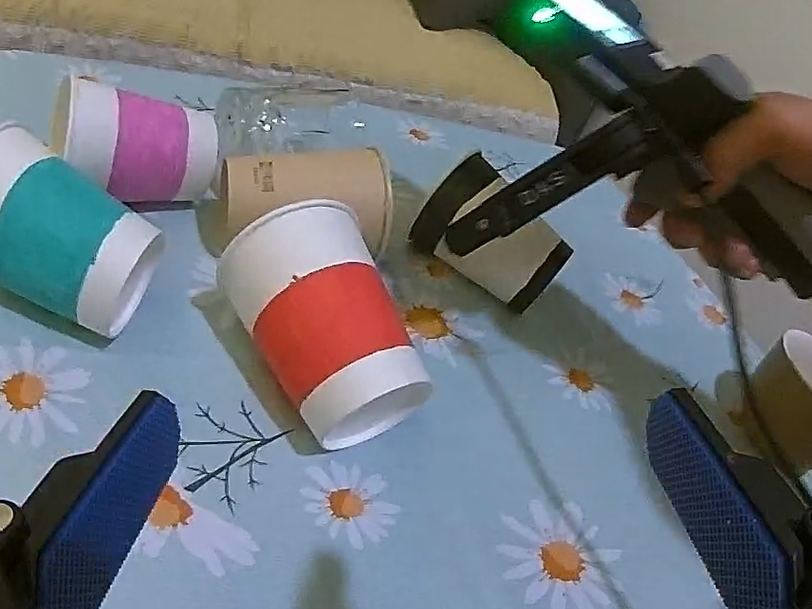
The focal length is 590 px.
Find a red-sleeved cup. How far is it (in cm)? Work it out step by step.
Pixel: (300, 281)
Edges: (260, 353), (388, 294)
Size in the image = sqrt((388 - 260)^2 + (353 - 294)^2) = 141 px
True size ≈ 5.9 cm
Distance = focal length * true size / size in the image = 590 * 5.9 / 141 = 24.7 cm
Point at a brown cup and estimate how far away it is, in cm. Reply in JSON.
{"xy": [252, 183], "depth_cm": 29.6}
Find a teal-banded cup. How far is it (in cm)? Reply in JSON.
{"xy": [21, 221], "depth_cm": 19.9}
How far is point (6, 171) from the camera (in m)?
0.200
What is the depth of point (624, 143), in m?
0.248
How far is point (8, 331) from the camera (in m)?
0.214
